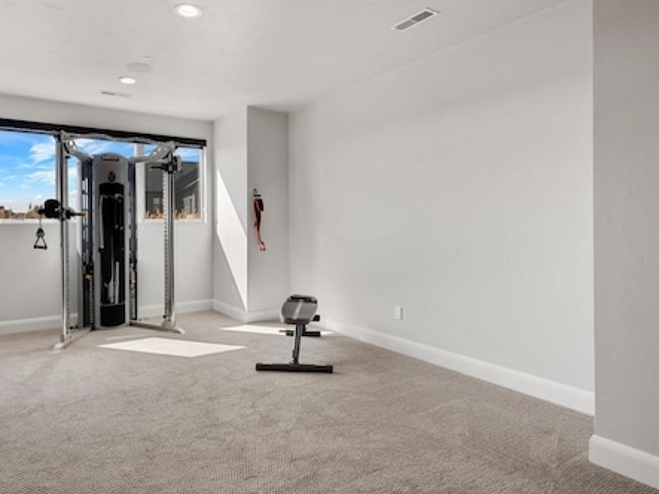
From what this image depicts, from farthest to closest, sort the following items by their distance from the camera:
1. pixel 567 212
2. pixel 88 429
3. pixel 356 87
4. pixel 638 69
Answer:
pixel 356 87
pixel 567 212
pixel 88 429
pixel 638 69

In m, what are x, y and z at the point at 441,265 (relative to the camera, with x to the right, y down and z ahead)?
(0.88, 0.14, 4.01)

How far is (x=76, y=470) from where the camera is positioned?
2.22m

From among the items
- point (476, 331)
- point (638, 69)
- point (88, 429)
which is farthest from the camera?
point (476, 331)

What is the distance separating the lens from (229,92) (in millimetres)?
4834

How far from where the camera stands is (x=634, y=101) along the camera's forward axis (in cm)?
227

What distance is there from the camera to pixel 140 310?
5631 millimetres

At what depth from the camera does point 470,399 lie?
10.8 feet

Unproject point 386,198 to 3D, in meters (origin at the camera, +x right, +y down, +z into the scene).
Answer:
(0.50, -0.45, 4.48)

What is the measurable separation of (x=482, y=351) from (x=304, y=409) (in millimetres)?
1459

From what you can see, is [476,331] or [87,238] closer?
[476,331]

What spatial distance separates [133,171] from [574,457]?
4766mm

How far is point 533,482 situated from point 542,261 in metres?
1.48

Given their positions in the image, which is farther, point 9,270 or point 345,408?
point 9,270

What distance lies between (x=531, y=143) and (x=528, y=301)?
3.45 ft

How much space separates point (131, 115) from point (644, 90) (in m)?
5.04

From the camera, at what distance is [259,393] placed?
130 inches

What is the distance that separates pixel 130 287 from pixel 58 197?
1309 millimetres

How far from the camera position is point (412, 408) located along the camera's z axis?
3.13 meters

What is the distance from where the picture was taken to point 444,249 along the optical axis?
3.98 m

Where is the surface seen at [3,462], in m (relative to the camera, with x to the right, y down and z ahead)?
(-1.58, 1.04, 2.27)

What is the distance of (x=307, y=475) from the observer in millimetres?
2276

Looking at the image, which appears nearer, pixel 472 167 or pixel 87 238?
pixel 472 167
